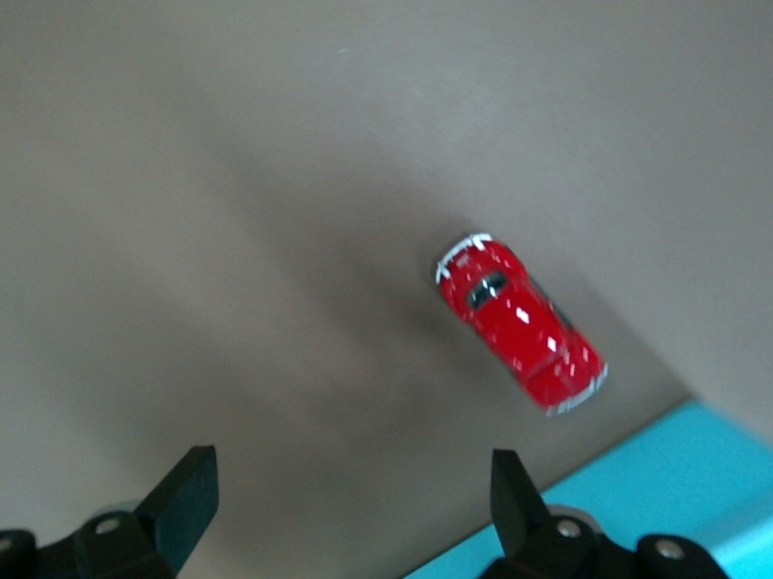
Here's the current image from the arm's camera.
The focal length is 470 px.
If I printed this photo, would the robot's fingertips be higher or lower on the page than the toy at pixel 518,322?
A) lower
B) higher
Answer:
A
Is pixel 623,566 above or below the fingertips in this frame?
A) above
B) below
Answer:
B
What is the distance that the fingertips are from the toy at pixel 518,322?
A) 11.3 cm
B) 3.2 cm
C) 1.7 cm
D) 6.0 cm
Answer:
A
